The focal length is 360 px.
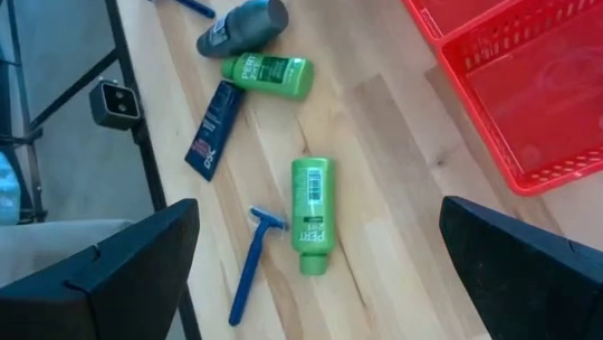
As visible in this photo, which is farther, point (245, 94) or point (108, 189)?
point (108, 189)

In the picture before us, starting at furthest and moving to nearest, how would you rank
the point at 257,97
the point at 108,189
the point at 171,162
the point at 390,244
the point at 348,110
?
the point at 108,189 > the point at 171,162 > the point at 257,97 > the point at 348,110 > the point at 390,244

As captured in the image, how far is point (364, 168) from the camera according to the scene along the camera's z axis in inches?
12.47

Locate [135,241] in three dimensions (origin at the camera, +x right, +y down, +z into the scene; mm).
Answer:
(-35, 15, 76)

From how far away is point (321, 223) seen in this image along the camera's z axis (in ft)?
0.994

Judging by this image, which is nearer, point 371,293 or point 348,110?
point 371,293

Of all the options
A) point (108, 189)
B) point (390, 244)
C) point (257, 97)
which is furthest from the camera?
point (108, 189)

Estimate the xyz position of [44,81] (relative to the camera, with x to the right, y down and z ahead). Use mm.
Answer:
(-1574, -543, 2150)

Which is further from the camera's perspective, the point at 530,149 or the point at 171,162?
the point at 171,162

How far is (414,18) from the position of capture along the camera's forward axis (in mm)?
252

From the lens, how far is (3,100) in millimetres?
2234

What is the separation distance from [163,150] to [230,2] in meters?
0.187

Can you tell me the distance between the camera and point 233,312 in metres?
0.350

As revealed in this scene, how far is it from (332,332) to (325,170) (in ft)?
0.455

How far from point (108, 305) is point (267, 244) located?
0.293 meters

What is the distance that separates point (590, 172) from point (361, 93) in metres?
0.176

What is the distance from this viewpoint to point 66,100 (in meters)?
2.012

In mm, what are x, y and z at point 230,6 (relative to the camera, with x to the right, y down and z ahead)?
(-80, -185, 402)

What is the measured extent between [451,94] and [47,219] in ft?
7.515

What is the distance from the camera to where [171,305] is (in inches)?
3.49

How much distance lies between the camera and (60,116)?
202.4 centimetres

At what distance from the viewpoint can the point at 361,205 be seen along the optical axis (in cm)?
31.5

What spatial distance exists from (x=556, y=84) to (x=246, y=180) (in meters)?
0.272
